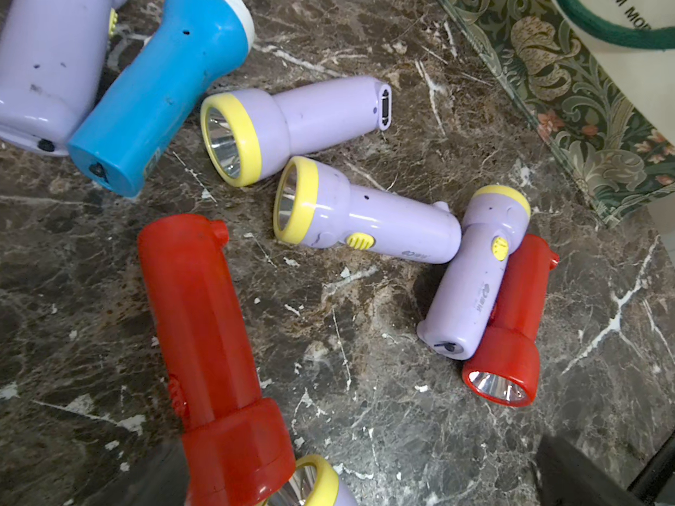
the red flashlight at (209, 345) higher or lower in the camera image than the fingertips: Higher.
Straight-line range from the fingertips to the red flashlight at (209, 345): 9.0 cm.
